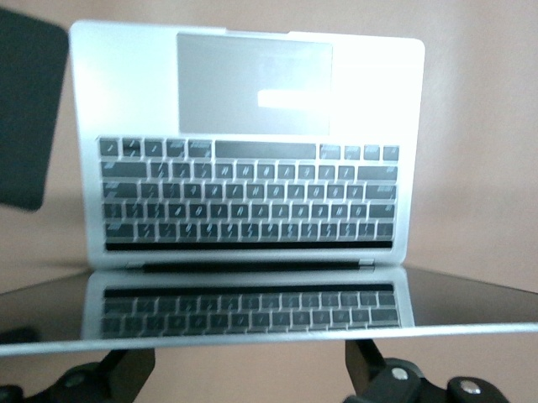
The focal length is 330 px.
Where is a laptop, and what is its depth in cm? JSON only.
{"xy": [247, 157], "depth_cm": 29.1}
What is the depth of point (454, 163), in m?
0.317
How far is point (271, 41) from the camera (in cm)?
27.7
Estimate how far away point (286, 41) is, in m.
0.278
